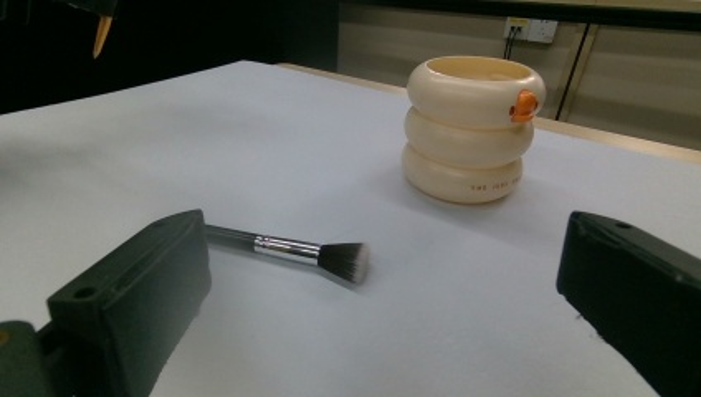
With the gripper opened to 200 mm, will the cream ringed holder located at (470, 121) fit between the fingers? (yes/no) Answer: yes
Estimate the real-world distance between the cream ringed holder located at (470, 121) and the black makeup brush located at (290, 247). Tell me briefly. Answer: Roughly 151 mm.
